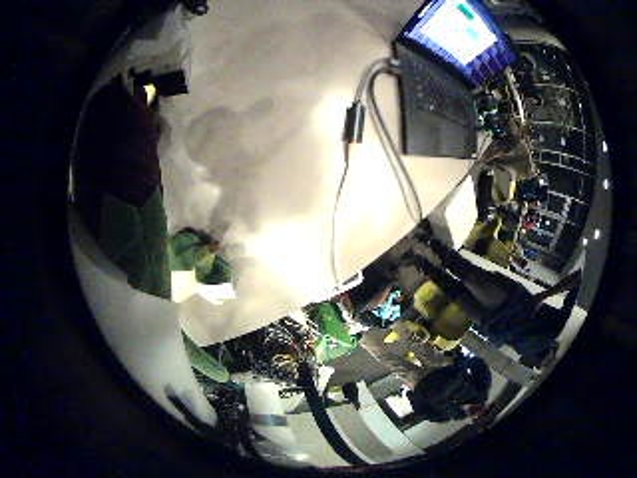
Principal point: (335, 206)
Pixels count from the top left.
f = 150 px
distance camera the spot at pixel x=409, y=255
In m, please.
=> It's about 1.330 m away.
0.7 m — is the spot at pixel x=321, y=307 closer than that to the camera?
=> No.
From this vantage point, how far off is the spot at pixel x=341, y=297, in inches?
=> Approximately 45.5 in.
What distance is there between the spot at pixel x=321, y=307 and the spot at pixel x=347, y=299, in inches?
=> Just about 8.9 in.
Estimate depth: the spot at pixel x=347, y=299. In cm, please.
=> I'd say 112.1 cm.
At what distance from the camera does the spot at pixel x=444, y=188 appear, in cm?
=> The camera is 34.3 cm from the spot at pixel x=444, y=188.
